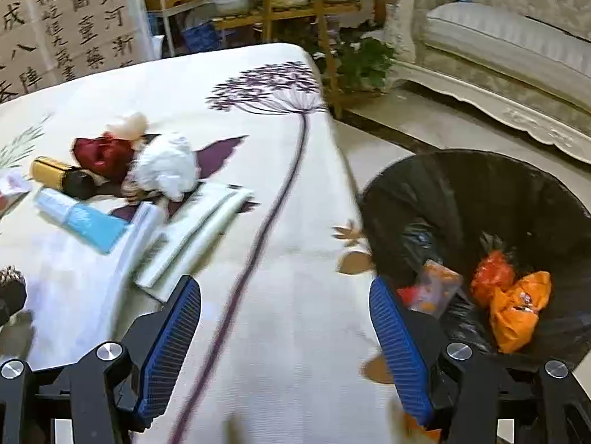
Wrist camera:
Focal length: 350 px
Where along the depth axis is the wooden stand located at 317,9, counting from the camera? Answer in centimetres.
113.0 centimetres.
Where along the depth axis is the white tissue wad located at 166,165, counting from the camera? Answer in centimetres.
20.1 centimetres.
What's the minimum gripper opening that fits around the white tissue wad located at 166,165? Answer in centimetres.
3.9 centimetres.
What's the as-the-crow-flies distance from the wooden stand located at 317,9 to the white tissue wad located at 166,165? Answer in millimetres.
1149 millimetres.
